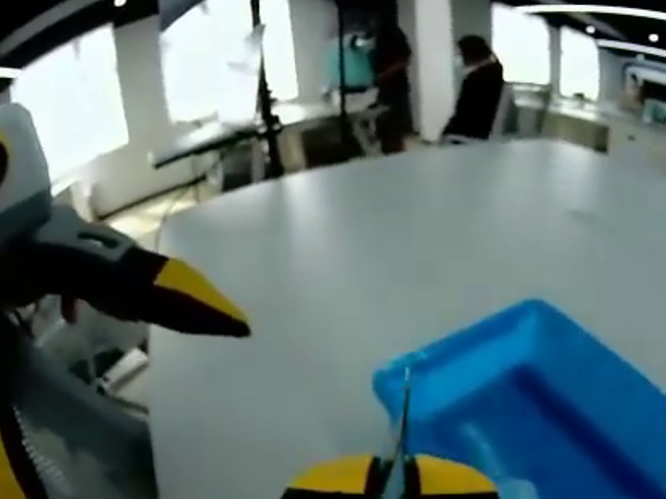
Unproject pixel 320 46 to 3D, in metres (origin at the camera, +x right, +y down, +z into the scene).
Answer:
(-0.259, -2.532, 3.761)

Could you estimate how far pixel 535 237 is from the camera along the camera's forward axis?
1.207ft

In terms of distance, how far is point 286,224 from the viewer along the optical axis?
48.4cm

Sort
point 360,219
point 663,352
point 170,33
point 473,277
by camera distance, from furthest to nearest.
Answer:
1. point 170,33
2. point 360,219
3. point 473,277
4. point 663,352

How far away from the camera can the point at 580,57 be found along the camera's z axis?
3.997 metres

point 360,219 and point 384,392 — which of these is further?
point 360,219

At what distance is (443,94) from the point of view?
3.616 meters

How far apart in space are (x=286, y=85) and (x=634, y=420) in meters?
4.368

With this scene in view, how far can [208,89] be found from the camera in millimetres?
3546

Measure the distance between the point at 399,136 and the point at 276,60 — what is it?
2.244 metres

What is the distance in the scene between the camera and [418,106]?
160.35 inches

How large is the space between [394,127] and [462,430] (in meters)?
2.506

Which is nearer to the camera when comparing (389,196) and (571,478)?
(571,478)

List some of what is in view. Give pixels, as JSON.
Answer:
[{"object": "tweezers", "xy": [399, 430]}]

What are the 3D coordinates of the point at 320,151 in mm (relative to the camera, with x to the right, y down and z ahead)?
(-126, -828, 2838)

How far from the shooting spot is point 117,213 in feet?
12.409

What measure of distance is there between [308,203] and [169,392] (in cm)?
37.9

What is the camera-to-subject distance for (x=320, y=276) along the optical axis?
349 millimetres
